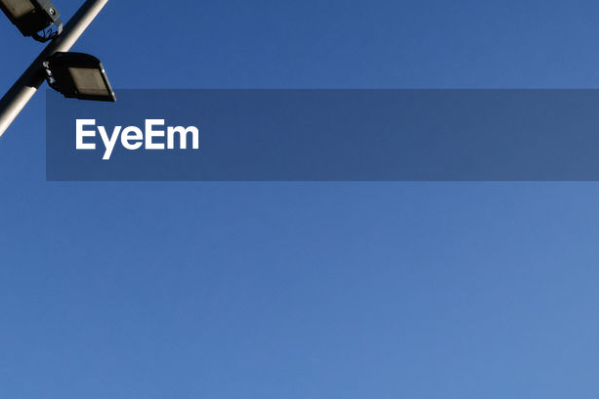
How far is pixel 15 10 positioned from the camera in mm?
4957

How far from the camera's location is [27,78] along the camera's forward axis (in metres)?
4.69

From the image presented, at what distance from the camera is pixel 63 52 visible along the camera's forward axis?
4756 millimetres

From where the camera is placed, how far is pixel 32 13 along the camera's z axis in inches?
198

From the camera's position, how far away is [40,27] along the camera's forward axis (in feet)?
16.8

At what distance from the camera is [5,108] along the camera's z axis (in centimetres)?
455
